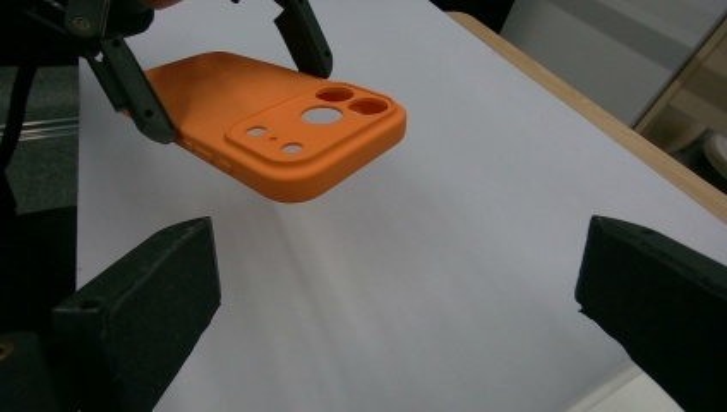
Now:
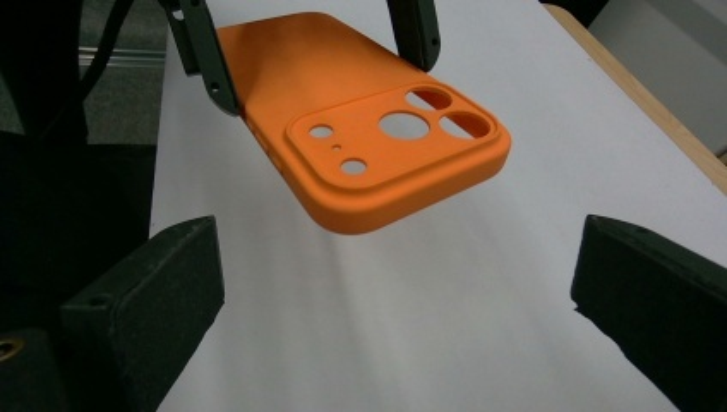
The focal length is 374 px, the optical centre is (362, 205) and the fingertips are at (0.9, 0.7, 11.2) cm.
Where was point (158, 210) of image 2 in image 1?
[83, 253]
